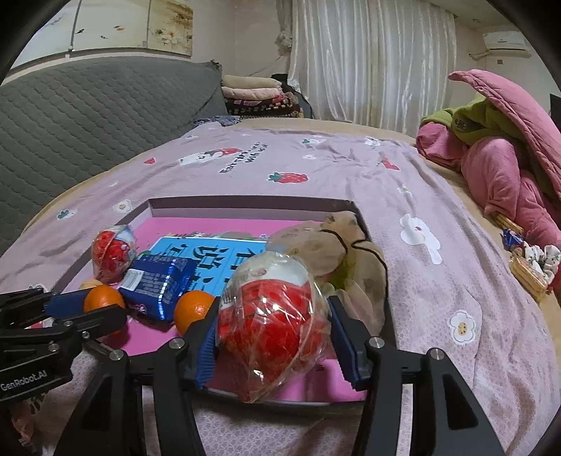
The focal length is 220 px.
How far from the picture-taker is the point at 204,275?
0.622ft

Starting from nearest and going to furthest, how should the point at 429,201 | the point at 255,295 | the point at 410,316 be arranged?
the point at 255,295
the point at 410,316
the point at 429,201

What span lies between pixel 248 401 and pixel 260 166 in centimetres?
44.6

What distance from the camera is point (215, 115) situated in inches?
54.75

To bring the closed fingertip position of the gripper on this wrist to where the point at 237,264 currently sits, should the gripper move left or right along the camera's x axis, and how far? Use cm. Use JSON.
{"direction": "left", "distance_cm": 4.0}

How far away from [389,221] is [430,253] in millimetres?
75

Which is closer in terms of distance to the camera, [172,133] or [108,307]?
[108,307]

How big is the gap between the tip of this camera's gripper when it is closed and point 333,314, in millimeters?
43

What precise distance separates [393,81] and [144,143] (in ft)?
8.591

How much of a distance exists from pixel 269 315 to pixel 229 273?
0.394ft

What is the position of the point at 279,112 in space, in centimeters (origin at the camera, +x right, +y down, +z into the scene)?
(1.0, -113.9, 158.8)

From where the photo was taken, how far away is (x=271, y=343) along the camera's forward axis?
0.075 m

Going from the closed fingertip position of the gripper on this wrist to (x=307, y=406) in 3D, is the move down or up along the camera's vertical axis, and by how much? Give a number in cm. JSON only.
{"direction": "down", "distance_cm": 3.5}

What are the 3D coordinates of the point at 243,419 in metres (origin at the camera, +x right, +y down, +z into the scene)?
(-0.020, 0.101, 0.093)

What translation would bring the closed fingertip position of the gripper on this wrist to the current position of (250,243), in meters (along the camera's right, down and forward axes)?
(-0.031, -0.038, 0.101)

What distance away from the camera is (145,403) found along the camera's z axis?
0.092 meters

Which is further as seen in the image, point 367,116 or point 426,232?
point 367,116

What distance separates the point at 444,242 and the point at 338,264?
21.4 centimetres

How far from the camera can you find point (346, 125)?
1.144 m

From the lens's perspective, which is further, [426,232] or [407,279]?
[426,232]

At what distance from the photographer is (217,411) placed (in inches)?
3.80

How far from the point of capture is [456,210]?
278 mm

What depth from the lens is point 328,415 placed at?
9.1cm

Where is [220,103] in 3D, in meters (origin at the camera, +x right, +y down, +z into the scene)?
(-0.473, -1.151, 1.423)

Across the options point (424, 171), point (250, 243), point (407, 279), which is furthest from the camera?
point (424, 171)

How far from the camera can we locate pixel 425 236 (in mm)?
240

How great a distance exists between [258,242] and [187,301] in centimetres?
11.5
